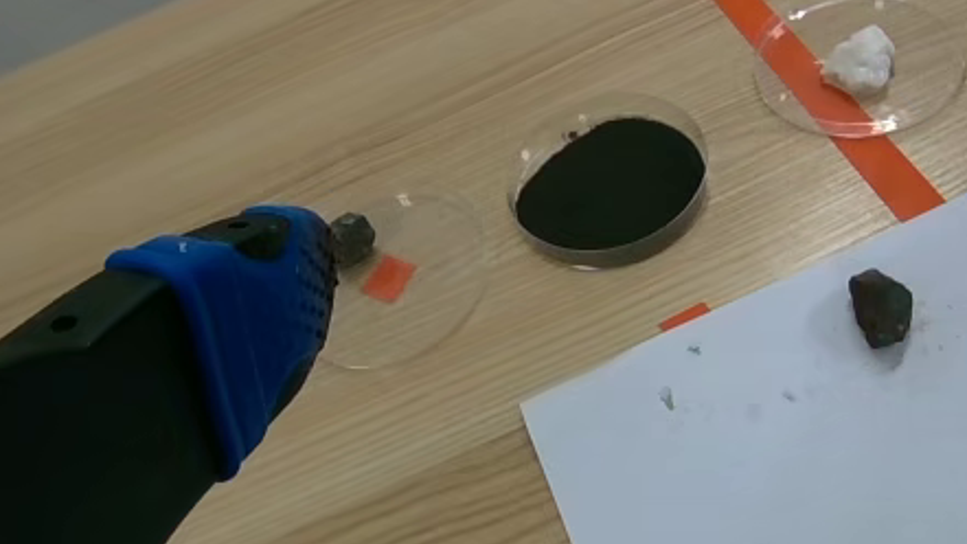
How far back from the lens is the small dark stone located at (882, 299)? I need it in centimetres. About 29.7 cm.
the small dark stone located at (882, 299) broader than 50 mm no
